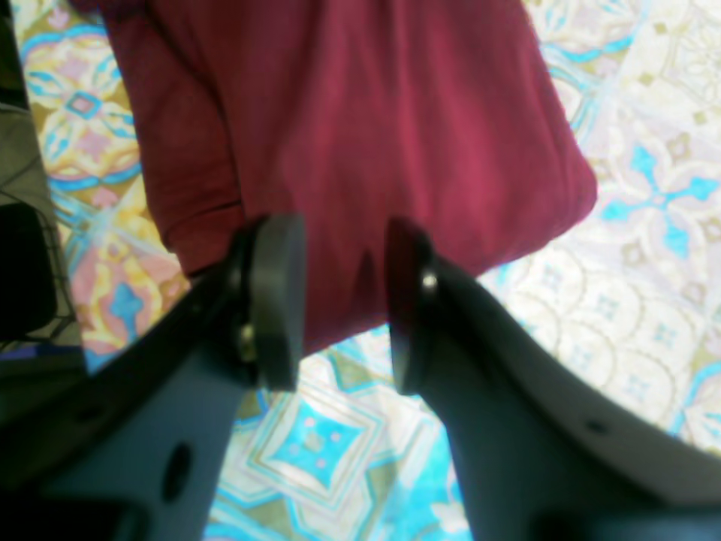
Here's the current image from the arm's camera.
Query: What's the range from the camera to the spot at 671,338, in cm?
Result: The depth is 20.1 centimetres.
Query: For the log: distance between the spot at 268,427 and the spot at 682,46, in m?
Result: They're about 0.286 metres apart.
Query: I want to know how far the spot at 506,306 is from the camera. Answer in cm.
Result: Looks like 19.8 centimetres.
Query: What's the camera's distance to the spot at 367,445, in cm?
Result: Close to 18.4 centimetres.
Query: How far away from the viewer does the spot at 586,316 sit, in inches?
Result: It's about 7.9 inches away.
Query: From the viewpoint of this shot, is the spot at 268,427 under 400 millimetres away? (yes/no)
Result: Yes
